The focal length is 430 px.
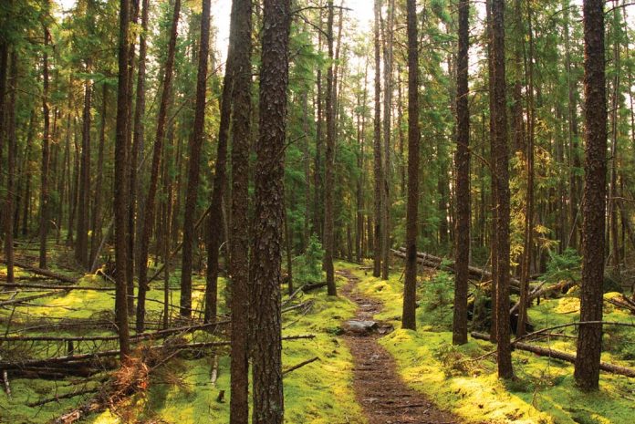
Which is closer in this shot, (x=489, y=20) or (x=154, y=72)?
(x=489, y=20)

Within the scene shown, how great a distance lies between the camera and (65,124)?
114 ft

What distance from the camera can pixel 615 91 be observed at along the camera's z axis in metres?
20.3

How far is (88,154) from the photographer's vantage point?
2161 centimetres

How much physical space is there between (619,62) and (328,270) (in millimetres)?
18339

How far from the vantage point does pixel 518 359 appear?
30.9ft

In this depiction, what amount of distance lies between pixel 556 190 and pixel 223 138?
25788 millimetres

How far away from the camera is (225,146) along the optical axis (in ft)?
27.5

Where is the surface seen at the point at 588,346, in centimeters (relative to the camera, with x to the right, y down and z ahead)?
(456, 226, 719)

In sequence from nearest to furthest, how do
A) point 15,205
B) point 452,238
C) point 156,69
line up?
point 156,69, point 15,205, point 452,238

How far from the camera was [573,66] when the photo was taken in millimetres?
29062

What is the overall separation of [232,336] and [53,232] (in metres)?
45.9

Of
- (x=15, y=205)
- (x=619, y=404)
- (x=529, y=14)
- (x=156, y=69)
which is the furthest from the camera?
(x=15, y=205)

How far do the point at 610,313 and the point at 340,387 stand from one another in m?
8.39

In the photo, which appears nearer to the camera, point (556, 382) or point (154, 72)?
point (556, 382)

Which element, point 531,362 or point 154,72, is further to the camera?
point 154,72

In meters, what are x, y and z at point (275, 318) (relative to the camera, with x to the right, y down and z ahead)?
(-0.50, 1.28, 5.10)

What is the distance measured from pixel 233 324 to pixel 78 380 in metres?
3.33

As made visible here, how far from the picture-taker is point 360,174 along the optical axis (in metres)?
38.5

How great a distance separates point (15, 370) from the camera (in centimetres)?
685

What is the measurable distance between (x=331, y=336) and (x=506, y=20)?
9806 mm

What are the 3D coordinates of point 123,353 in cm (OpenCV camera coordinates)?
(-324, 236, 713)

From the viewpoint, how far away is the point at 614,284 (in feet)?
45.3
